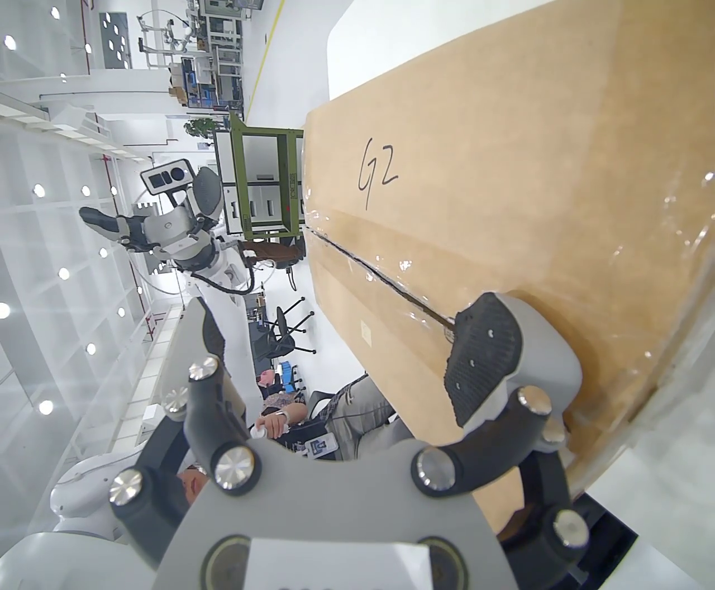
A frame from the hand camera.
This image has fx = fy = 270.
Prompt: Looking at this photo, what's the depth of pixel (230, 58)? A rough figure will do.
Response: 4.2 meters

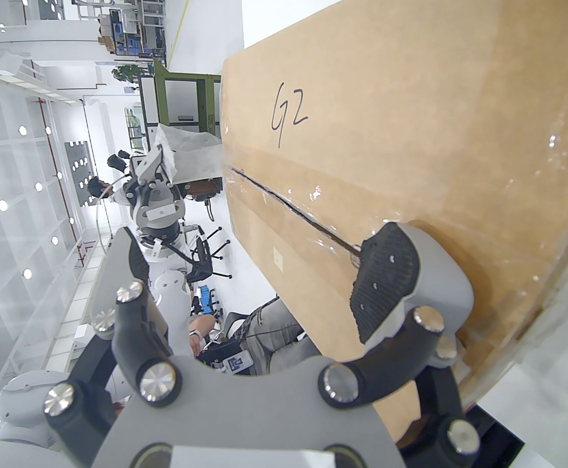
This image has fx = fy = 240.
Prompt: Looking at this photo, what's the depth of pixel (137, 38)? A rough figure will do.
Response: 3.9 meters

